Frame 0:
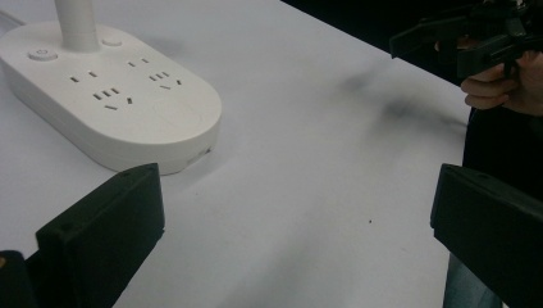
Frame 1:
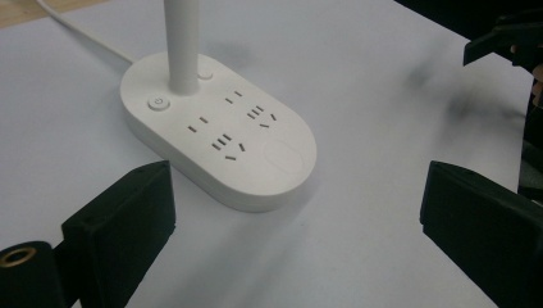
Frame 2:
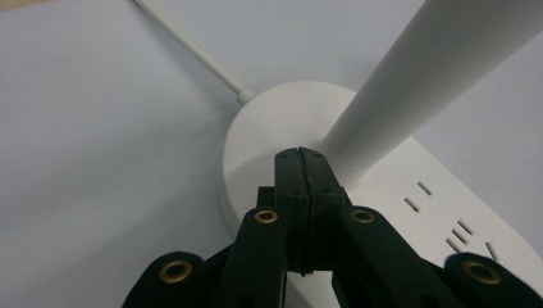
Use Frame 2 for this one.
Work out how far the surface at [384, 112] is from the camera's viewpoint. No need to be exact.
3 in
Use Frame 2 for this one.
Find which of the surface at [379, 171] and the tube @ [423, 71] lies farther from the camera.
The surface at [379, 171]
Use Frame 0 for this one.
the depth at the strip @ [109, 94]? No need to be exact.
7 in
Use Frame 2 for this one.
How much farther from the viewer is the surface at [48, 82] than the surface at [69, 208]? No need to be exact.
1 in
